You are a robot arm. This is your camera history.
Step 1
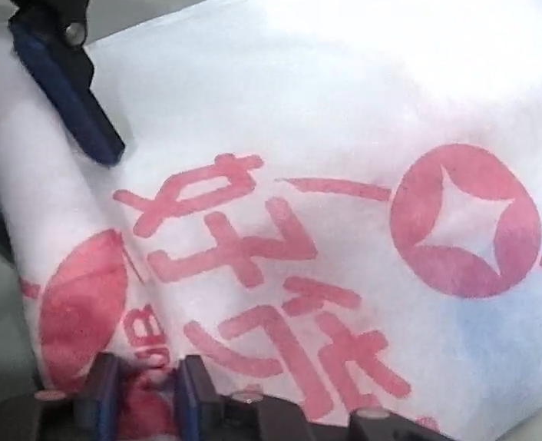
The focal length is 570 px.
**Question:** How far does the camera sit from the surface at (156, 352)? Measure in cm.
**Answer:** 13

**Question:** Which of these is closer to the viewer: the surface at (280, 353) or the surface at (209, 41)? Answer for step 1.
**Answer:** surface at (280, 353)

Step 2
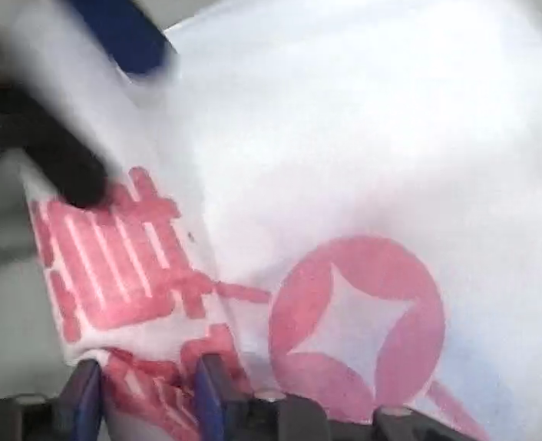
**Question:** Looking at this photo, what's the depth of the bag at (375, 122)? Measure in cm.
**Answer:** 21

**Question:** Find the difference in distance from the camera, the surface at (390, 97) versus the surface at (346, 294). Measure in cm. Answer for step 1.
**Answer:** 4

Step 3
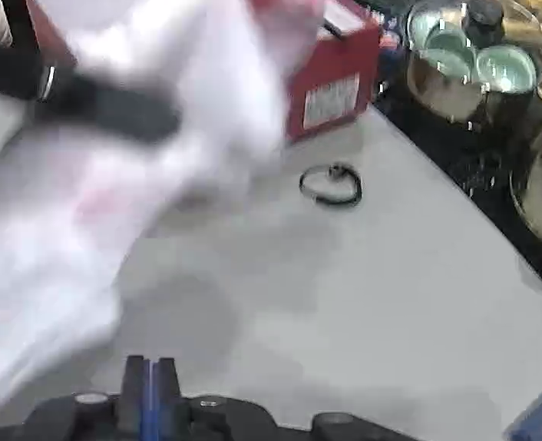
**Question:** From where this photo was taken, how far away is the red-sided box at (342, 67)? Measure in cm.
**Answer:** 49

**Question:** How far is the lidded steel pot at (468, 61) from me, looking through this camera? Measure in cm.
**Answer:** 50

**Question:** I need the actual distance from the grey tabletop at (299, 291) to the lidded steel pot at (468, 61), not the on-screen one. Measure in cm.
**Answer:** 27

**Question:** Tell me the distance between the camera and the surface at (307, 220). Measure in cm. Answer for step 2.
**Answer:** 19

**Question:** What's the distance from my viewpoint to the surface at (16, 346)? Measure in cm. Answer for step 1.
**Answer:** 17

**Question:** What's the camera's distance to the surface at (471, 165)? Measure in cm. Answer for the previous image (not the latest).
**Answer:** 20

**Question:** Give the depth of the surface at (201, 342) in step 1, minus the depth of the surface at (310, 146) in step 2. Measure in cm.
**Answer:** -4

